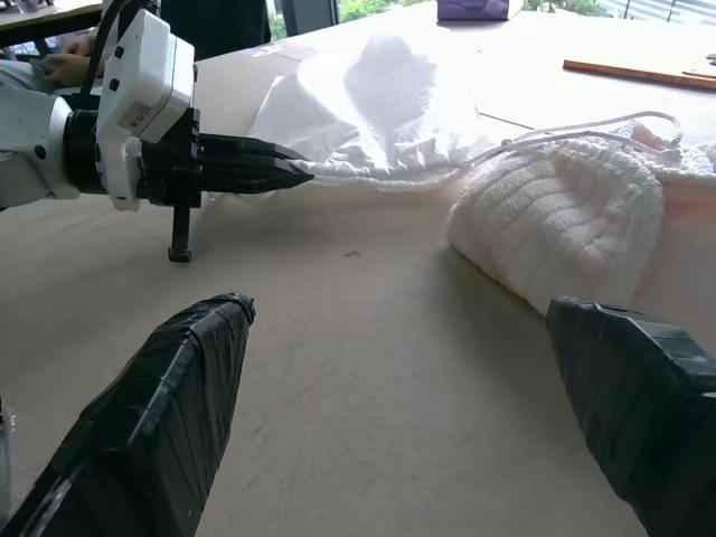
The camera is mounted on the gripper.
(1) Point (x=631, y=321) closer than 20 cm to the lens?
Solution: yes
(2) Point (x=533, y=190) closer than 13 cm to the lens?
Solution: no
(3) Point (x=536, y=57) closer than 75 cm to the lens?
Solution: yes
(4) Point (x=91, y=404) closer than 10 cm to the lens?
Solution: yes
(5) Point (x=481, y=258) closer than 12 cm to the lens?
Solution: no
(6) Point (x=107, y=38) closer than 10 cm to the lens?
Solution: no
